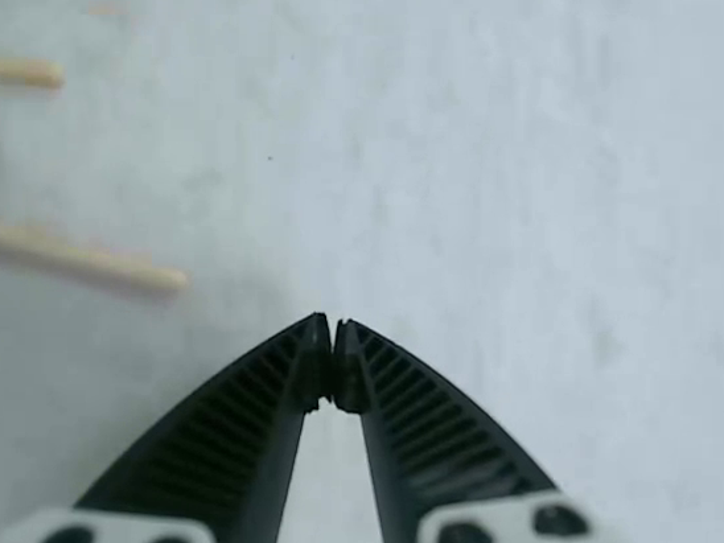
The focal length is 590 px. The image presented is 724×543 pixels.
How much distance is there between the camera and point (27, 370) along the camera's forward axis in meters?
0.153

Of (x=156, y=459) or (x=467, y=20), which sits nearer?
(x=156, y=459)

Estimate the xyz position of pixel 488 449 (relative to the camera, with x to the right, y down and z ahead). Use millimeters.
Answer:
(20, 28, 94)

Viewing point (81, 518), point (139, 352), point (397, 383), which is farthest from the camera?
point (139, 352)

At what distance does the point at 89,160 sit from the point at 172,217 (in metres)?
0.026

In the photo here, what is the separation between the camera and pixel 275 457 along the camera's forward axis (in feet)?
0.324

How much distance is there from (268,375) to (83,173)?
3.46 inches

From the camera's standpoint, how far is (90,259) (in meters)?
0.160

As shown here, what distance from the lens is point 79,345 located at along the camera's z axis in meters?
0.157

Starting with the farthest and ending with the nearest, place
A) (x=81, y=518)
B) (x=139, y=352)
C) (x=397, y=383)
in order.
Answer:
(x=139, y=352), (x=397, y=383), (x=81, y=518)

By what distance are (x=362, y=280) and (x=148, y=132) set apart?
73 millimetres

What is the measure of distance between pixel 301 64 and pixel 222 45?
23 mm

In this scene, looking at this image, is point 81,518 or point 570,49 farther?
point 570,49

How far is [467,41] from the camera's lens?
0.644 feet

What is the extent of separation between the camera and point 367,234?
0.180m

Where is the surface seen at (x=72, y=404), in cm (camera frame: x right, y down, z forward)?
(-7.4, 3.4, 15.4)

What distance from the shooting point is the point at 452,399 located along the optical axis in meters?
0.104

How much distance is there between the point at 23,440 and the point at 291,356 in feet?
0.262

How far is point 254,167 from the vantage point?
6.84 inches

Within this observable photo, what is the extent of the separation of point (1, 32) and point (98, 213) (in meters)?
0.055

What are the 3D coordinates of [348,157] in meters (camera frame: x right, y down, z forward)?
(-0.004, -0.035, 0.181)

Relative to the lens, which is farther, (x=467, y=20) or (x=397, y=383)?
(x=467, y=20)

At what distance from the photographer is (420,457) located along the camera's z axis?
0.093 meters
